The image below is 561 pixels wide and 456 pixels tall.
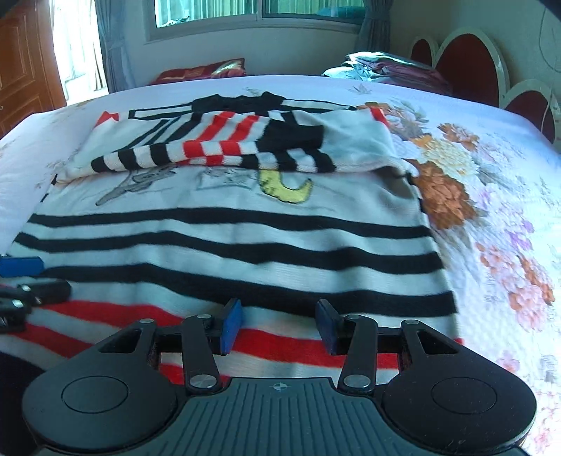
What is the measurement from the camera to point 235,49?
4.847 feet

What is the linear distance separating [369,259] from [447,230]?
0.10 m

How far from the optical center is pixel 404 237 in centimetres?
19.7

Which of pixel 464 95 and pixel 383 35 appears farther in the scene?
pixel 383 35

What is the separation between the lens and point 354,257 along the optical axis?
0.600ft

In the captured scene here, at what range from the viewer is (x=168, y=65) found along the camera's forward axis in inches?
58.73

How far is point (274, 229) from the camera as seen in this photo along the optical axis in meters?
0.20

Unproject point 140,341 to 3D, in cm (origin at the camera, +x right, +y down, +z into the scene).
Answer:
(-4.3, 3.1, 7.0)

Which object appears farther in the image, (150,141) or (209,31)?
(209,31)

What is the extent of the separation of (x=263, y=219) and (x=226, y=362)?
0.379ft

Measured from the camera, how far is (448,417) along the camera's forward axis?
3.8cm

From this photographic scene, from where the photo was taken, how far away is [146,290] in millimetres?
162

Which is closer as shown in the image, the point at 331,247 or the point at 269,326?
the point at 269,326

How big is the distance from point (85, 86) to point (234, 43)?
281.0 centimetres

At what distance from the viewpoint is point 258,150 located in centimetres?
27.1

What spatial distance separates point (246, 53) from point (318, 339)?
6.498 feet

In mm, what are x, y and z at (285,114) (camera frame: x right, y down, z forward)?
(11, -187, 349)

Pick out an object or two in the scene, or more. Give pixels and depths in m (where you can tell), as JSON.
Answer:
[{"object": "white floral sheet", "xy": [491, 210], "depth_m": 0.233}, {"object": "window", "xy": [245, 11]}, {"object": "red pillow", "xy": [199, 71], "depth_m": 1.402}]
